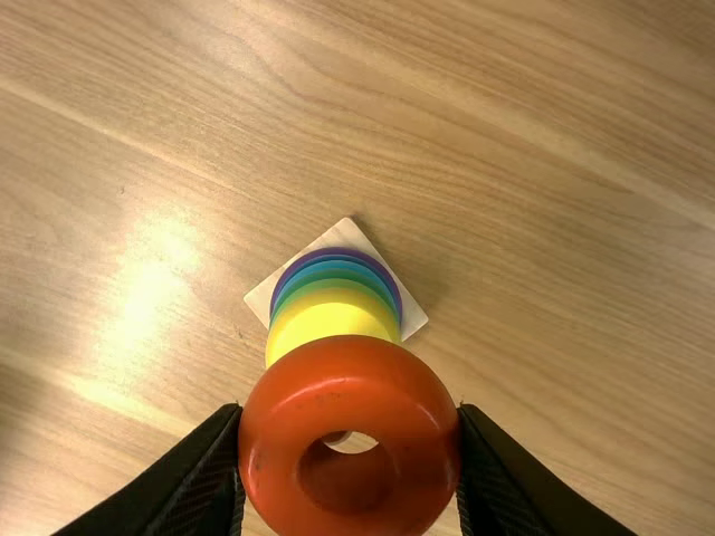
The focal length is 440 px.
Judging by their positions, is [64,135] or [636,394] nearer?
[64,135]

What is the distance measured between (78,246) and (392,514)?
276 millimetres

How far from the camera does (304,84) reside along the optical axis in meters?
0.275

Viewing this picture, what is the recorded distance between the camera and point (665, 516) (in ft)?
1.016

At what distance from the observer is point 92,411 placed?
29.0 cm

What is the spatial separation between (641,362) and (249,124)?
311 millimetres

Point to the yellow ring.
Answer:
(331,322)

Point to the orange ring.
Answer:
(350, 374)

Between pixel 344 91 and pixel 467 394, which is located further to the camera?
pixel 467 394

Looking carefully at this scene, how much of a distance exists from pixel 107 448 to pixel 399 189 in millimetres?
264

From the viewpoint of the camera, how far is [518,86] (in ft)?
0.915

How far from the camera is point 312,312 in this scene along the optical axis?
0.492 ft

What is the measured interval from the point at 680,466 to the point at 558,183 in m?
0.222

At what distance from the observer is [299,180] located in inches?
11.05

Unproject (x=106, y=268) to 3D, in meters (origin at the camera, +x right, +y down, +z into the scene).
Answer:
(-0.160, -0.001, 0.282)

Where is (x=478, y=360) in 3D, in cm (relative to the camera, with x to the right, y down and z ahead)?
(8.7, 6.2, 29.5)

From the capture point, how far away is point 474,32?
0.902 feet

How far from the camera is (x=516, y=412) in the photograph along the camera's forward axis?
0.982 feet
